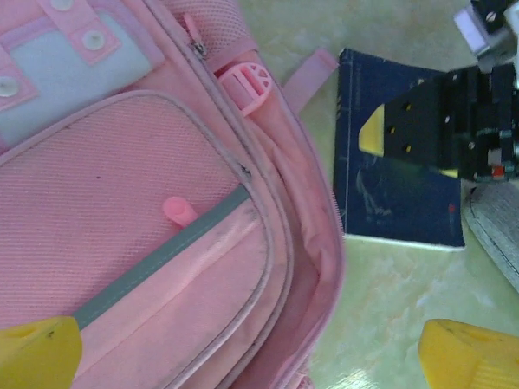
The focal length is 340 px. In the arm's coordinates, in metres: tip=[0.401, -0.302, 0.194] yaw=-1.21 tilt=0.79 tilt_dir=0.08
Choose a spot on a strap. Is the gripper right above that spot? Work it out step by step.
Strap: pixel (315, 71)
Where the gripper would land: (202, 302)
Offset right in the picture ≈ 0.109 m
Offset up in the picture ≈ 0.212 m
Picture right, in the arm's axes = (cos(yaw), sin(yaw)) = (cos(-1.21), sin(-1.21)) = (0.353, -0.936)
Picture up, in the arm's axes = (-sin(yaw), cos(yaw)) = (0.936, 0.353)
Move = offset right × picture right + offset up × picture up = 0.109 × (0.353, -0.936) + 0.212 × (0.936, 0.353) = (0.237, -0.027) m
Goal = tip + move = (0.401, -0.302) + (0.237, -0.027) = (0.638, -0.329) m
Distance to move = √(0.237² + (-0.027)²) = 0.239 m
Lined up (within 0.02 m)? 0.239 ≥ 0.02, so no
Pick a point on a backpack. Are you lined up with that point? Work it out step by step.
Backpack: pixel (152, 203)
Where the gripper would land: (202, 302)
Offset right in the picture ≈ -0.031 m
Offset up in the picture ≈ 0.054 m
Picture right, in the arm's axes = (cos(yaw), sin(yaw)) = (cos(-1.21), sin(-1.21)) = (0.353, -0.936)
Picture up, in the arm's axes = (-sin(yaw), cos(yaw)) = (0.936, 0.353)
Move = offset right × picture right + offset up × picture up = -0.031 × (0.353, -0.936) + 0.054 × (0.936, 0.353) = (0.040, 0.048) m
Goal = tip + move = (0.401, -0.302) + (0.040, 0.048) = (0.441, -0.254) m
Distance to move = √(0.040² + 0.048²) = 0.062 m
Lined up (within 0.02 m)? 0.062 ≥ 0.02, so no
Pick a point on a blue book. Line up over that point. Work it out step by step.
Blue book: pixel (392, 201)
Where the gripper would land: (202, 302)
Offset right in the picture ≈ 0.177 m
Offset up in the picture ≈ 0.087 m
Picture right, in the arm's axes = (cos(yaw), sin(yaw)) = (cos(-1.21), sin(-1.21)) = (0.353, -0.936)
Picture up, in the arm's axes = (-sin(yaw), cos(yaw)) = (0.936, 0.353)
Move = offset right × picture right + offset up × picture up = 0.177 × (0.353, -0.936) + 0.087 × (0.936, 0.353) = (0.144, -0.135) m
Goal = tip + move = (0.401, -0.302) + (0.144, -0.135) = (0.545, -0.437) m
Distance to move = √(0.144² + (-0.135)²) = 0.197 m
Lined up already (within 0.02 m)? 0.197 ≥ 0.02, so no
